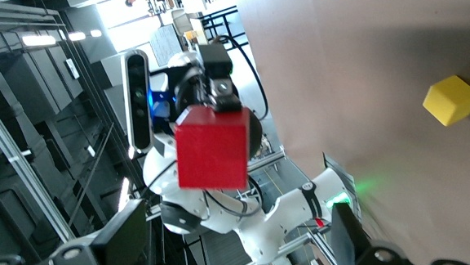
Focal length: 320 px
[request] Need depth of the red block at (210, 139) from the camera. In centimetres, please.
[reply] 20.0
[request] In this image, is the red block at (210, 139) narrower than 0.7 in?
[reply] no
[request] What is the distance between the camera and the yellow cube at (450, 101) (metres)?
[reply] 0.453
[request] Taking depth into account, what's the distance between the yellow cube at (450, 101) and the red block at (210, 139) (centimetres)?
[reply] 39.6
